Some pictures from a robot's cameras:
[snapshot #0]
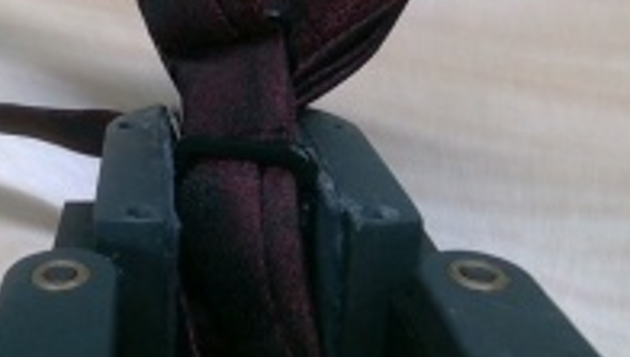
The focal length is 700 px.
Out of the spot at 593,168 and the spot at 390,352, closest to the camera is the spot at 390,352.
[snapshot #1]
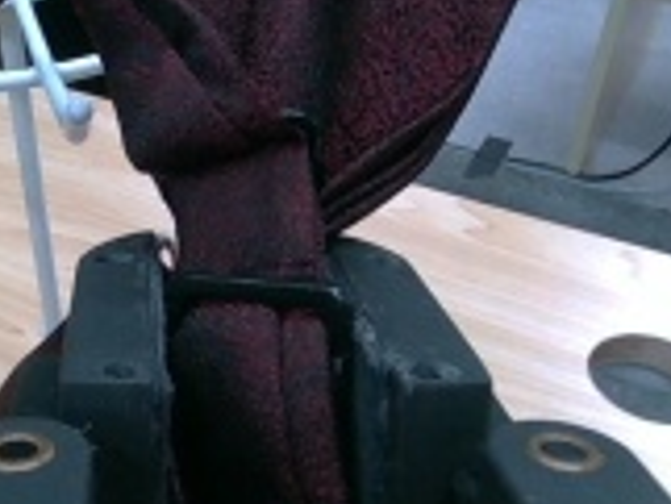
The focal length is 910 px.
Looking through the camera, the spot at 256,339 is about 0.089 m away.
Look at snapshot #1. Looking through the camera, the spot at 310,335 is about 0.091 m away.
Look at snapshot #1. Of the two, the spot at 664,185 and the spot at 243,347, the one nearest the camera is the spot at 243,347.
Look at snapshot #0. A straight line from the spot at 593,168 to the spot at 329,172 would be 0.100 m long.
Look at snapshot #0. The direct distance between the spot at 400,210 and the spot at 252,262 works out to 0.019 m.
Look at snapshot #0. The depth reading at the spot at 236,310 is 0.086 m.
